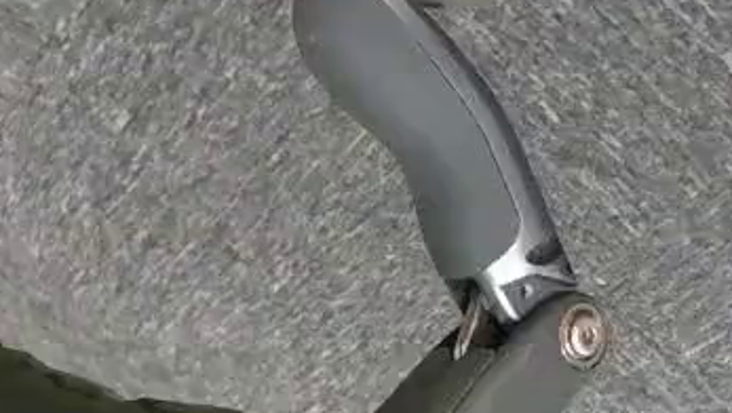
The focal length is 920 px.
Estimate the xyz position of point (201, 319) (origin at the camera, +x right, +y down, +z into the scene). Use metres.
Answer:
(-0.161, 0.116, 0.968)

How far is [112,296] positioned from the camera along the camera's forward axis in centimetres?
99.0

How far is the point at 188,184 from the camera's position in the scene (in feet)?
2.873

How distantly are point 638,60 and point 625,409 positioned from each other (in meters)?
0.350

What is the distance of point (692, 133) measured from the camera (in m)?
0.657

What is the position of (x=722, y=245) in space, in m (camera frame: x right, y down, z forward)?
(0.285, 0.030, 0.696)

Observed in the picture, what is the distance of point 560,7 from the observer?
2.118 feet

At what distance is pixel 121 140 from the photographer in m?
0.873

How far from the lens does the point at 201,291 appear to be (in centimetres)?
94.5

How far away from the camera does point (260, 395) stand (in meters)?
1.006

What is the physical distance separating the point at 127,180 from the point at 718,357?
56.0cm

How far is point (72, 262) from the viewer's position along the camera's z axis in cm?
98.0

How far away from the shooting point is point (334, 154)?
31.72 inches

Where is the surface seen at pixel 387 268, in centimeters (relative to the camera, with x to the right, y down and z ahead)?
(2.2, 5.8, 85.3)
